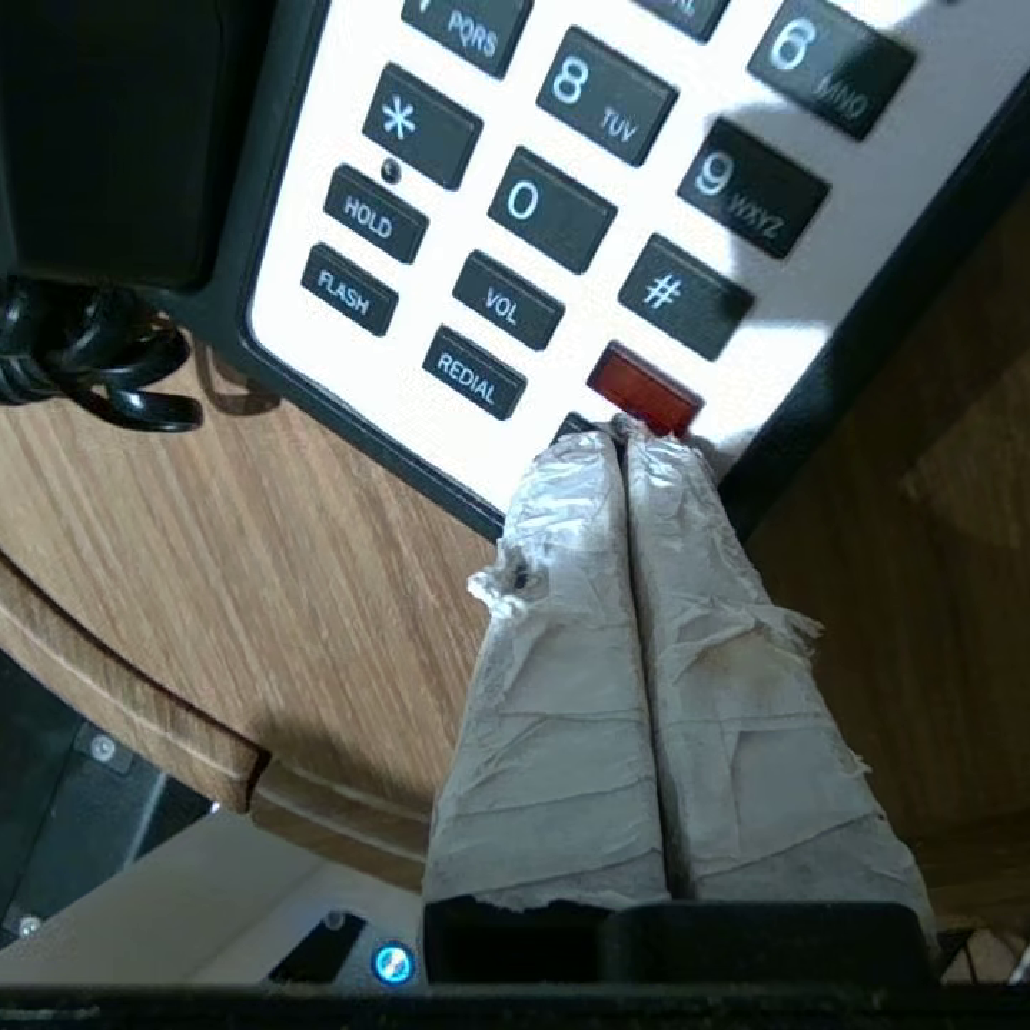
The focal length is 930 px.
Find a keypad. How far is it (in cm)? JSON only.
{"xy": [608, 97], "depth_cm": 10.4}
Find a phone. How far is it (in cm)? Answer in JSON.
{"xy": [512, 219], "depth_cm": 11.6}
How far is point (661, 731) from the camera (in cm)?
8.3
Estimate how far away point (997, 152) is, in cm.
9.1
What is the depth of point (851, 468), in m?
0.15
